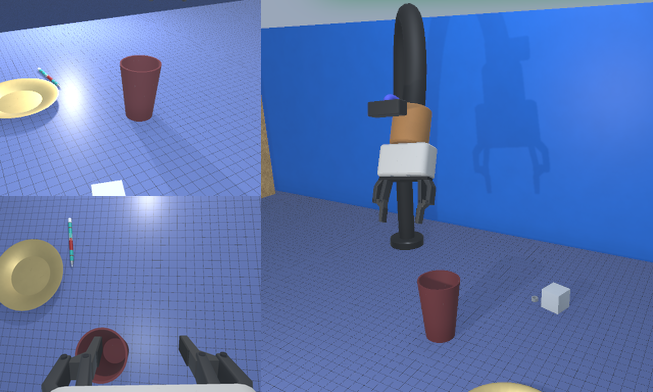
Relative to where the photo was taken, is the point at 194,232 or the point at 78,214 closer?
the point at 194,232

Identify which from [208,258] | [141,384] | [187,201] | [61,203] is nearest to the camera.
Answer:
[141,384]

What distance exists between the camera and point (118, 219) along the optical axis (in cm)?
44.3

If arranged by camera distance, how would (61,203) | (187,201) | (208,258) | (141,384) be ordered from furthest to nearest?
(61,203) → (187,201) → (208,258) → (141,384)

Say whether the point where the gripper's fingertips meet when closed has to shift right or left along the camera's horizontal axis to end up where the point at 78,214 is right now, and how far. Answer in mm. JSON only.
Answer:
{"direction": "left", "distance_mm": 130}

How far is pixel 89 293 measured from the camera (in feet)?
1.35

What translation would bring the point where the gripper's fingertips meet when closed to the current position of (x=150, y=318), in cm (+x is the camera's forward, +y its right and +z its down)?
(21.3, 3.0, 0.5)

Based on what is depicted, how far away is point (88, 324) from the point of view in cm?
39.6

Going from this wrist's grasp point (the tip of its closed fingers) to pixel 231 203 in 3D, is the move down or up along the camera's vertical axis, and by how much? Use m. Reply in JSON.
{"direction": "up", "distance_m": 0.237}

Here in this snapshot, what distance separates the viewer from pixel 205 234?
412 millimetres

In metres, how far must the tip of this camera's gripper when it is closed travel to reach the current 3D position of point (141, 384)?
0.23

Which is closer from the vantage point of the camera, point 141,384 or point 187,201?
point 141,384

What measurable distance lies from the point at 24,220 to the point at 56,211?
82mm

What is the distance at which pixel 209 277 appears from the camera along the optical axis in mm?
390

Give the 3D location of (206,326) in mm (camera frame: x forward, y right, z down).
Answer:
(370, 143, 62)

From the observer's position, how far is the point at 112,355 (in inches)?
14.69

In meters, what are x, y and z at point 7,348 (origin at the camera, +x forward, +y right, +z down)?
(0.403, -0.253, 0.112)

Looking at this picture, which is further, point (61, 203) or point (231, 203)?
point (61, 203)

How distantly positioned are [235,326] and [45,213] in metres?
0.48

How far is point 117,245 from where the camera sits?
16.86 inches

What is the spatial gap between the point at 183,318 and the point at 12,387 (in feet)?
1.18

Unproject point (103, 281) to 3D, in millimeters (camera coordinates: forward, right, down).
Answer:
(413, -56, -25)

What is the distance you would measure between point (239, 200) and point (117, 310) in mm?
351

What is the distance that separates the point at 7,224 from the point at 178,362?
0.50 metres

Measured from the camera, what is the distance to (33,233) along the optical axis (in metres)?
0.46

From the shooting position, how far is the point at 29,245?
43.7 centimetres

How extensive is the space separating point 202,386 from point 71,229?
17.18 inches
